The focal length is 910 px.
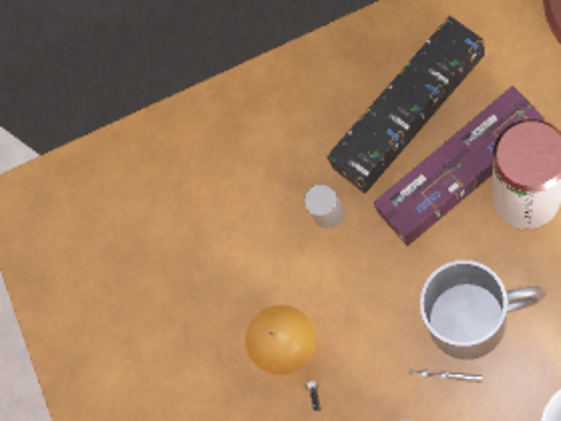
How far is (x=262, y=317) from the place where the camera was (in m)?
0.841

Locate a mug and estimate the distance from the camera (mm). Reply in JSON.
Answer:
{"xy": [471, 309], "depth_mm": 850}

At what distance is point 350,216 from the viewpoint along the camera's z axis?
90.8cm

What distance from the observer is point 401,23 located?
3.143 feet

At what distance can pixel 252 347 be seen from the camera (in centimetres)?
83.7

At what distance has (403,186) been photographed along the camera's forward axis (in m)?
0.869

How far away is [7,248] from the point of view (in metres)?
0.982
